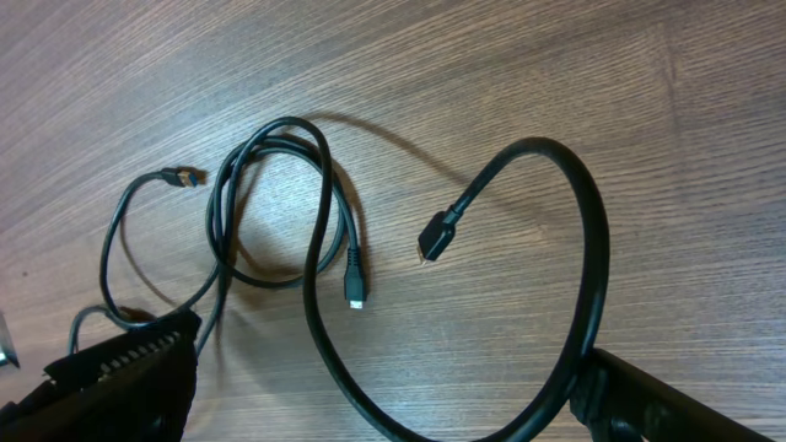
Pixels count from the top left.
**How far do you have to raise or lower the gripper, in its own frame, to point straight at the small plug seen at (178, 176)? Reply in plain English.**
Go 2.9 centimetres down.

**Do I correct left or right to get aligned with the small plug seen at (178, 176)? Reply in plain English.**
left

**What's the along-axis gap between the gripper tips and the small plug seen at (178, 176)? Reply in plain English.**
The small plug seen at (178, 176): 23.2 centimetres.

